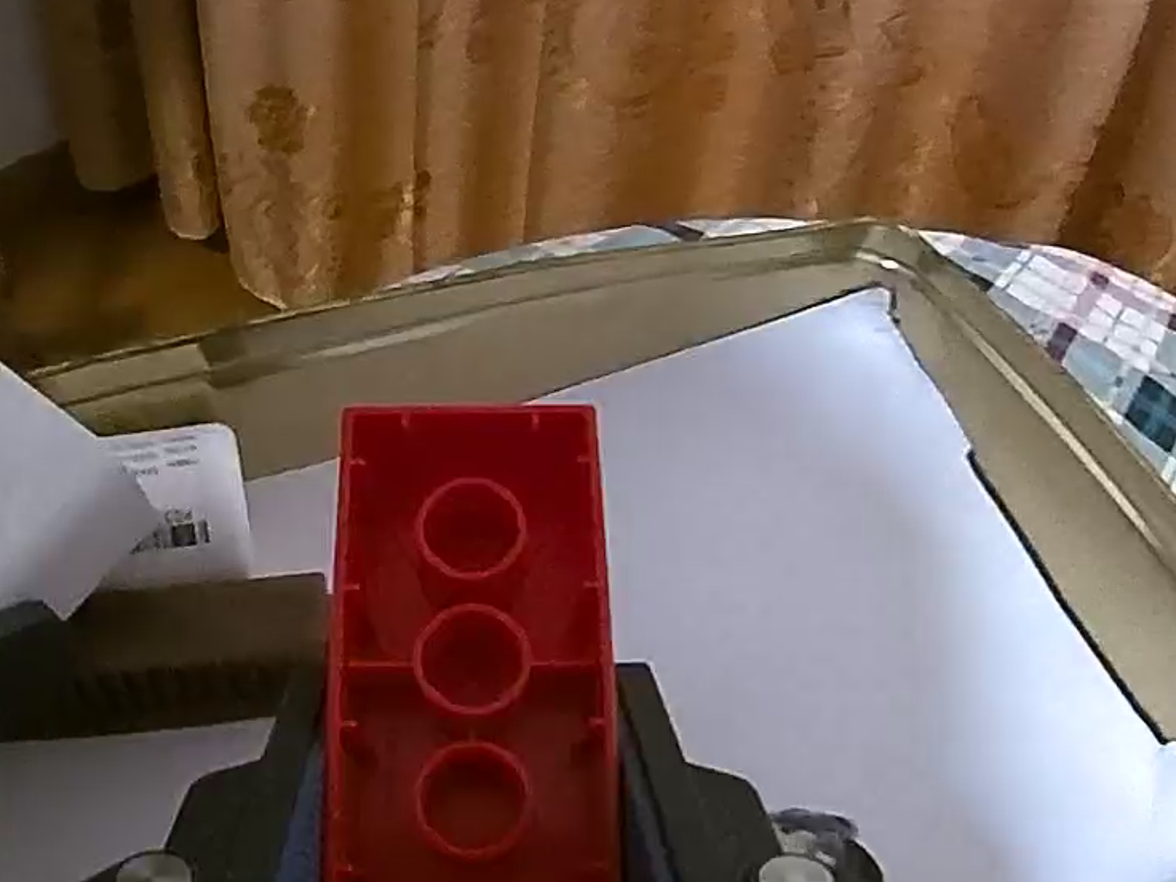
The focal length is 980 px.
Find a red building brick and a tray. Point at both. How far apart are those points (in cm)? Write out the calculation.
Red building brick: pixel (465, 665), depth ~ 10.8 cm
Tray: pixel (1173, 521), depth ~ 17.2 cm
Gap across the image ~ 15.4 cm
Depth gap = 17.2 - 10.8 = 6.4 cm
Total distance = sqrt(gap across the image**2 + depth gap**2) = sqrt(15.4**2 + 6.4**2) = 16.7 cm
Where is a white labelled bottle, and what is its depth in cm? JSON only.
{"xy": [182, 481], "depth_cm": 17.0}
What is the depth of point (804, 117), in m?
0.537
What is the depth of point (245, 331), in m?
0.189
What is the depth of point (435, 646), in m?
0.108
